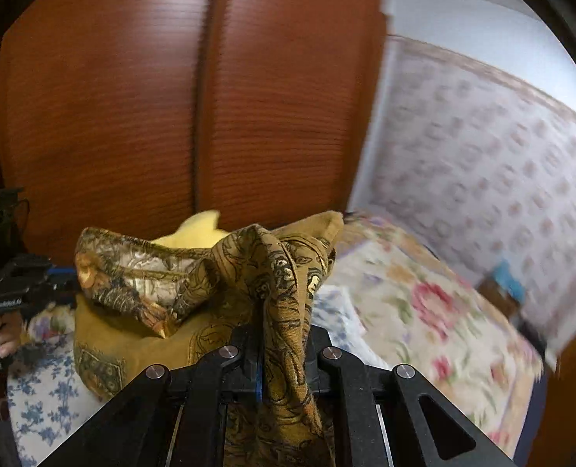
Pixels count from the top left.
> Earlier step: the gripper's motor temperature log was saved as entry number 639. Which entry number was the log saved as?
entry 639
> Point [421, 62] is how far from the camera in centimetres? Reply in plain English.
I'd estimate 130.9cm.
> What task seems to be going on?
handling or folding cloth
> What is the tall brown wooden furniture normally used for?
It is normally used for storing clothes and other belongings.
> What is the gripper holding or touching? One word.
Cloth
